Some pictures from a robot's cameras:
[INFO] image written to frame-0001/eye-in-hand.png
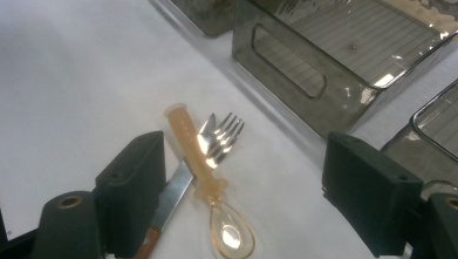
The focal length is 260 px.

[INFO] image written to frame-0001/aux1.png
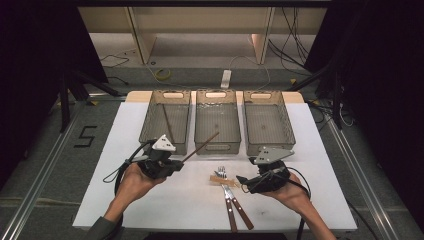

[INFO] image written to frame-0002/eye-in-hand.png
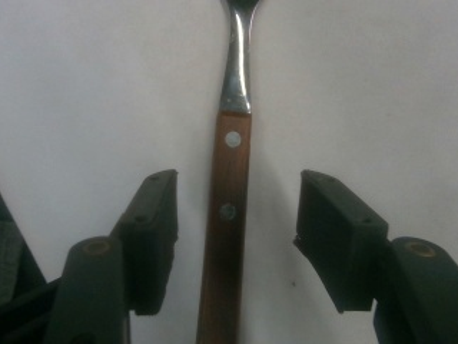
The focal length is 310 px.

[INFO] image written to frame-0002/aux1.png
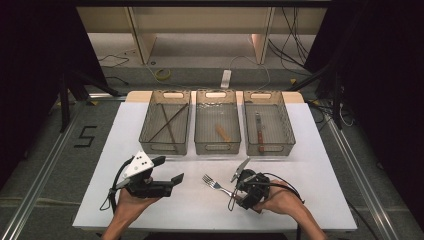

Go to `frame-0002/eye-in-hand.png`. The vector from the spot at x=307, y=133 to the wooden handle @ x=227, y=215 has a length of 4.6 centimeters.
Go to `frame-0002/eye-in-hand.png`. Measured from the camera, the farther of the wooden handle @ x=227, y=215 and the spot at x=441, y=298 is the wooden handle @ x=227, y=215.
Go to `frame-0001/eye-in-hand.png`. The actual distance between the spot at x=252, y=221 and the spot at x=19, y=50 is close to 30.6 centimeters.
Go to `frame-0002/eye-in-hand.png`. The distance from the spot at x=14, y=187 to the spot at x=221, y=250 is 8.8 centimeters.
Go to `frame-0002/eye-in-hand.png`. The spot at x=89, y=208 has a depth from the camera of 12.3 centimeters.
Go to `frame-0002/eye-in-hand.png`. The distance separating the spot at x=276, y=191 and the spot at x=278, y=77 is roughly 4.5 centimeters.
